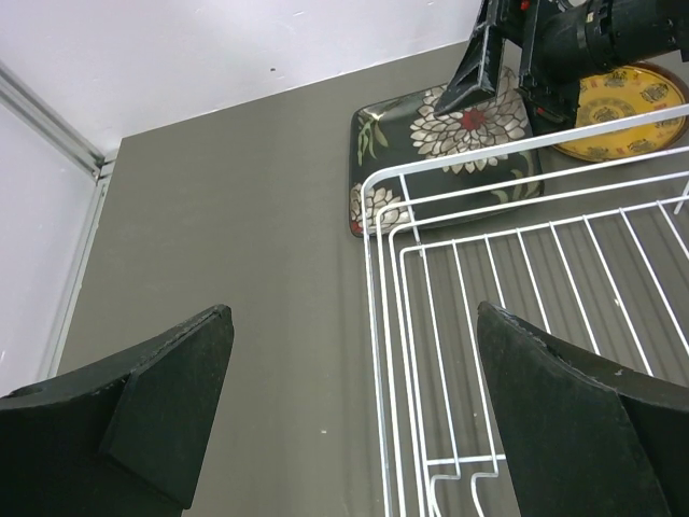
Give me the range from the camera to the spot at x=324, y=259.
~45.6 cm

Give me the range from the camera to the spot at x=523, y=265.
~39.4 cm

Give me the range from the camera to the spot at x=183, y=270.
~50.1 cm

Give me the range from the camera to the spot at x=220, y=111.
~63.9 cm

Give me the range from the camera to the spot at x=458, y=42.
~57.4 cm

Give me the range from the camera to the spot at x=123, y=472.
~8.1 cm

